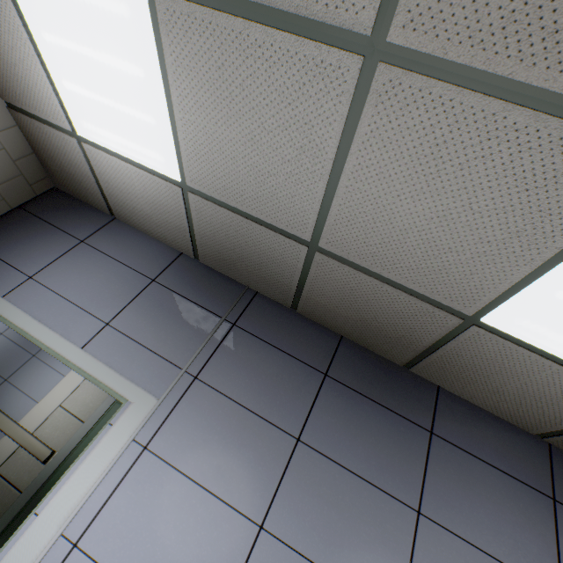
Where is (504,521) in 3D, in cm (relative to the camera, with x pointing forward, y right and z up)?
(173, 137, -147)

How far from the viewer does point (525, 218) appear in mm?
1116

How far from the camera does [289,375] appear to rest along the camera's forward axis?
6.84ft

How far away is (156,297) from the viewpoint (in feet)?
7.63

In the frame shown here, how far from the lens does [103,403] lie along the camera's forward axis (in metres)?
4.63

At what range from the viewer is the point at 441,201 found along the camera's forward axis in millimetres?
1221

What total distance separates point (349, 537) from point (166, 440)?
1203 mm

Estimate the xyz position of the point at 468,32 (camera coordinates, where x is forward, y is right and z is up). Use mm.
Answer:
(848, 563, 748)

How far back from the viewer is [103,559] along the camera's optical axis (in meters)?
1.42

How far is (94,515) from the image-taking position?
151cm

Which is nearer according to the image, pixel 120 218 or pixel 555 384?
pixel 555 384

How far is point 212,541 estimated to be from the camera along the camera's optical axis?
4.96 ft

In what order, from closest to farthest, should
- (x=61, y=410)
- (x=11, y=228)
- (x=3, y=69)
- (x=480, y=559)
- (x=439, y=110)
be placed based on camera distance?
(x=439, y=110), (x=480, y=559), (x=3, y=69), (x=11, y=228), (x=61, y=410)

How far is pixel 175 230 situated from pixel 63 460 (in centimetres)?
422

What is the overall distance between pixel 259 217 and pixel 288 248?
279 millimetres

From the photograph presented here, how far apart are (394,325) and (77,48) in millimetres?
2524

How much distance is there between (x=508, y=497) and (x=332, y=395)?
1241 millimetres

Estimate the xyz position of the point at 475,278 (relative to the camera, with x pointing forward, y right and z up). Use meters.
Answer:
(1.40, 0.96, 0.02)

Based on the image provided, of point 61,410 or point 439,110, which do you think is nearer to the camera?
point 439,110

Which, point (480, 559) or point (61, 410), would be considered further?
point (61, 410)

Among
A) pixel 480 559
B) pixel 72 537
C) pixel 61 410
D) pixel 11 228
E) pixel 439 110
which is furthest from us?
pixel 61 410

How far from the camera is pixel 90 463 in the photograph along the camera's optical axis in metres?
1.63

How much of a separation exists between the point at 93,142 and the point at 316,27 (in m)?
1.89
